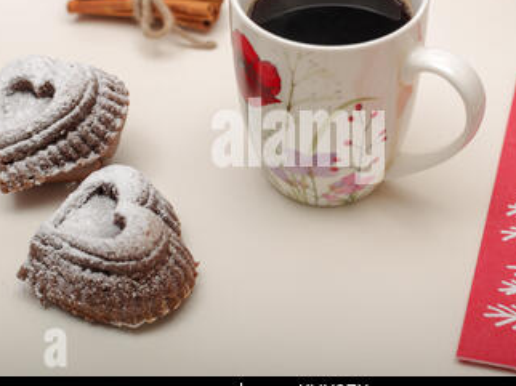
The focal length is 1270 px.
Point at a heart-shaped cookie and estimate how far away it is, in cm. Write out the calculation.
Location: (111, 252)
Edges: (29, 253), (189, 252)
Size in pixels = √((189 − 29)² + (253 − 252)²) = 160 px
True size ≈ 6.5 cm
Depth = focal length × true size ÷ size in pixels = 1270 × 6.5 ÷ 160 = 51.6 cm
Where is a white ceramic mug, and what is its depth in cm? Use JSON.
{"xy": [345, 64], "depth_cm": 50.2}
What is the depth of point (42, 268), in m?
0.518
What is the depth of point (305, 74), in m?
0.507
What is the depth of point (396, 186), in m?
0.572
